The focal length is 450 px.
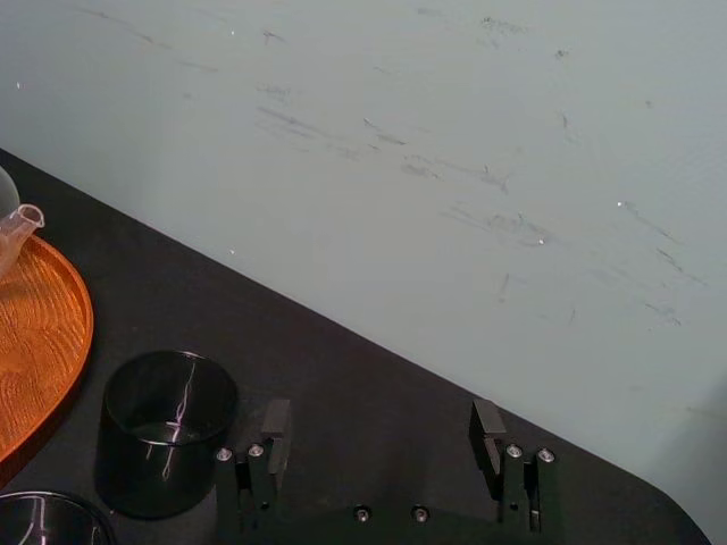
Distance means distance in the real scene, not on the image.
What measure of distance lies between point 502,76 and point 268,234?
25.3 centimetres

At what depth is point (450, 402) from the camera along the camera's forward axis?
401 millimetres

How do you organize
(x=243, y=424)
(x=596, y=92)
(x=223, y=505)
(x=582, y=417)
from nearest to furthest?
(x=223, y=505)
(x=243, y=424)
(x=596, y=92)
(x=582, y=417)

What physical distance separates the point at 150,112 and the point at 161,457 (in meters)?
0.36

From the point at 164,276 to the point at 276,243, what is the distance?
10.9 cm

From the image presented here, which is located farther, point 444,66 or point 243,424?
point 444,66

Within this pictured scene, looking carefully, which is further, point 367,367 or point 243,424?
point 367,367

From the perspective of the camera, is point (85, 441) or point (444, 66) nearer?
point (85, 441)

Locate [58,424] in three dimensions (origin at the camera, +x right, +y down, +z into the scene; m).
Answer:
(-0.176, 0.083, 0.253)

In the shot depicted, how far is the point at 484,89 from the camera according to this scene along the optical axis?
0.35m

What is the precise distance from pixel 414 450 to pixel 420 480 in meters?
0.03

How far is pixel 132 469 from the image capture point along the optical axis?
210mm

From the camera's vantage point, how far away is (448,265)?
15.91 inches

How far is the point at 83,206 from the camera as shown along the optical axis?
1.527ft

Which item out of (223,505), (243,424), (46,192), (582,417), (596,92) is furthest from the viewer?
(46,192)

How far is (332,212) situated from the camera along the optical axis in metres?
0.42

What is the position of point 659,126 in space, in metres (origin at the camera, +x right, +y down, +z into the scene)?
(0.214, -0.112, 0.324)

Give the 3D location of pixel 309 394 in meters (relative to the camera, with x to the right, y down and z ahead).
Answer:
(-0.044, 0.089, 0.347)

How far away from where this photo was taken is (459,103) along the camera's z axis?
358 mm

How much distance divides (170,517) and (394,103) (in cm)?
33.0

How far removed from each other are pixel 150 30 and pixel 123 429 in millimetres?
377

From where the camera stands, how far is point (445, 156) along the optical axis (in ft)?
1.23

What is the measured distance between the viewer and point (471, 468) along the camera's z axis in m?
0.34
